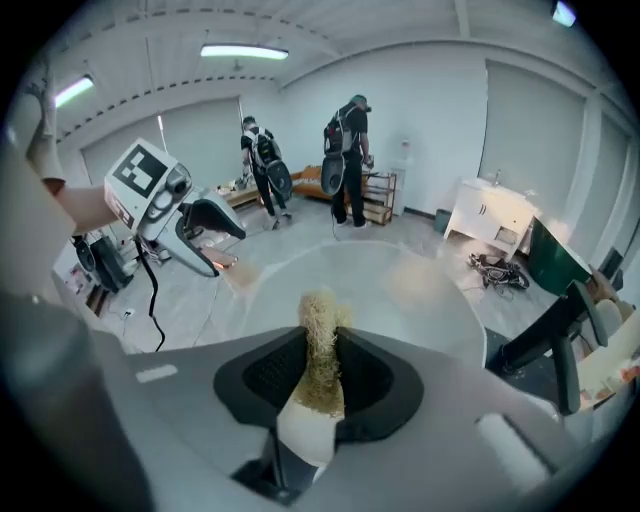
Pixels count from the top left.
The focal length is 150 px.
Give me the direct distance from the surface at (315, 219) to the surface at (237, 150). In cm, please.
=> About 275.7 cm.
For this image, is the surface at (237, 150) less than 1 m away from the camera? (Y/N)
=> N.
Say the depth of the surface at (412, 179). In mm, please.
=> It's roughly 2067 mm from the lens.
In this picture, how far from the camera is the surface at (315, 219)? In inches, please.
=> It's roughly 97.3 in from the lens.
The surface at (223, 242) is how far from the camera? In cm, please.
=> Around 216.4 cm.
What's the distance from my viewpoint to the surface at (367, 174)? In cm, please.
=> Maybe 185.6 cm.
